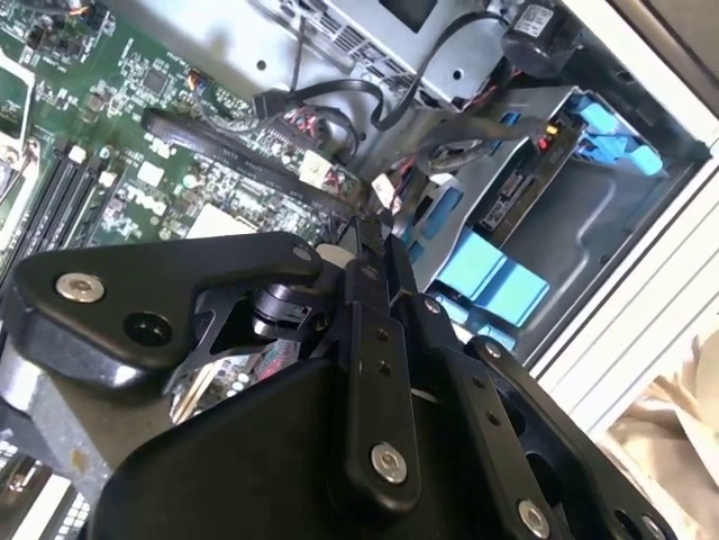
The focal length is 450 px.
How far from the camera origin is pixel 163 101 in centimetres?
27.9

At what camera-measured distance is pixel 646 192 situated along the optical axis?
213 mm

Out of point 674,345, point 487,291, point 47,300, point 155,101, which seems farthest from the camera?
point 674,345

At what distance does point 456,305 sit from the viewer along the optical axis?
0.676 ft

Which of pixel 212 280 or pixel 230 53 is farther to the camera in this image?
pixel 230 53

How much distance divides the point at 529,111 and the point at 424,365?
0.150 metres

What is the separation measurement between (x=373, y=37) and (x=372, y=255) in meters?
0.135

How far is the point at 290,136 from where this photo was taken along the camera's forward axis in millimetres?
294

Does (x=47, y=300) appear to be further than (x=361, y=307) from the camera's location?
No

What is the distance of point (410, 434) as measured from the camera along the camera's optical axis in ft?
0.234

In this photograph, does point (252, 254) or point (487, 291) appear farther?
point (487, 291)

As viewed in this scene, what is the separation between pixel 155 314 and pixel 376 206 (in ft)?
0.714

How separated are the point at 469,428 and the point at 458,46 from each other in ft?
0.660

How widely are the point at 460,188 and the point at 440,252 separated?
0.129 feet

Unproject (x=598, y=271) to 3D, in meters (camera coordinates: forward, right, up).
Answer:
(0.215, 0.117, -0.001)

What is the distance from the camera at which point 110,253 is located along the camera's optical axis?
78mm

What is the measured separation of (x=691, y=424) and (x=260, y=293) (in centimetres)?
81.0

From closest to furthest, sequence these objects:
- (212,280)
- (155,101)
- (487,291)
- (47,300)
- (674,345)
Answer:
(47,300) < (212,280) < (487,291) < (155,101) < (674,345)

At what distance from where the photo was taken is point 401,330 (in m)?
0.099

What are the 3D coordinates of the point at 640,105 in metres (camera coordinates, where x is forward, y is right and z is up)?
(0.182, 0.117, 0.068)

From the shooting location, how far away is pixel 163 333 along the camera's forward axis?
7.1cm

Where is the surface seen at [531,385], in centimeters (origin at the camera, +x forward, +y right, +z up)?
(10.8, 4.2, -2.8)

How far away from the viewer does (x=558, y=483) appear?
89 millimetres
